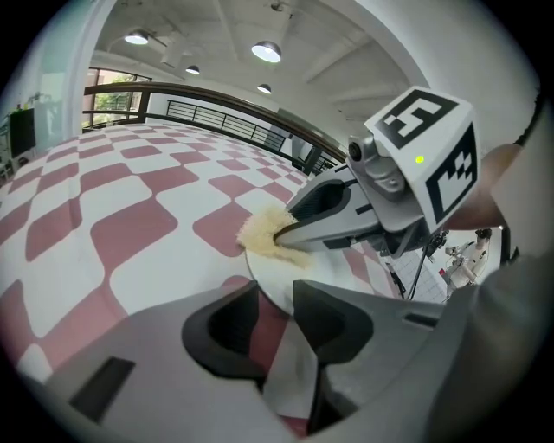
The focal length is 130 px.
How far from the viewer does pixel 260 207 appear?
21.3 centimetres

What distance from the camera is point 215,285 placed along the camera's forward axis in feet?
0.313

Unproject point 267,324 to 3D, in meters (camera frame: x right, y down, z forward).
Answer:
(-0.006, 0.085, 0.087)

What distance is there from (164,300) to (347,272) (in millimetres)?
220

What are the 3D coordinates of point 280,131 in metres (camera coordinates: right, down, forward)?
(0.223, -3.497, 4.666)

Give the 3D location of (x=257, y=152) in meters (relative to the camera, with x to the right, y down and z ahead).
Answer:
(-0.078, -0.305, 0.559)

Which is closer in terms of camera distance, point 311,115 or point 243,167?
point 243,167

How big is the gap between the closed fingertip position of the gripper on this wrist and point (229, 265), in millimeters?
51

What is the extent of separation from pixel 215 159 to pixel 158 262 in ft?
0.918

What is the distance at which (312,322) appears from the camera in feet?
0.257

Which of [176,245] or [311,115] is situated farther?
[311,115]

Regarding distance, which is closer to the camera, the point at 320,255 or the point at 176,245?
the point at 176,245

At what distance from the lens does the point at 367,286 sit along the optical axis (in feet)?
0.562

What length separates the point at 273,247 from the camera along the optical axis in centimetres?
14.3

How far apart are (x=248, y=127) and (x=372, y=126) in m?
5.643

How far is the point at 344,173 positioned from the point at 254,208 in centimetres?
13.5

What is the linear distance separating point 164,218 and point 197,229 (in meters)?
0.040

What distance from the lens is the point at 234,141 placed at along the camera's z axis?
0.557 m

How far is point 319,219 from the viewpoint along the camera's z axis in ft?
0.376

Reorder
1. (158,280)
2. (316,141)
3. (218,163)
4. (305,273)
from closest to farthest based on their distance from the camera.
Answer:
(158,280), (305,273), (218,163), (316,141)

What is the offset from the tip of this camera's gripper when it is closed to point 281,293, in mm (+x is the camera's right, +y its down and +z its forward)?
(-1, 19, 5)

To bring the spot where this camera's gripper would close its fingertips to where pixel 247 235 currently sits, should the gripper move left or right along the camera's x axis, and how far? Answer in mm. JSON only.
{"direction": "left", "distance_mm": 38}

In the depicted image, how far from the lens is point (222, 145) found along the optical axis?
420 millimetres

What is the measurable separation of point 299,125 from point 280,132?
16.085 feet

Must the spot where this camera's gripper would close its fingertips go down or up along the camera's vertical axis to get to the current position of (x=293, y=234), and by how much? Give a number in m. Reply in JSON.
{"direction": "up", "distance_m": 0.038}

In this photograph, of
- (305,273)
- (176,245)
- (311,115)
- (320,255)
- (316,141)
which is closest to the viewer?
(176,245)

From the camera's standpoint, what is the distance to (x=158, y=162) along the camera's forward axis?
0.183 m
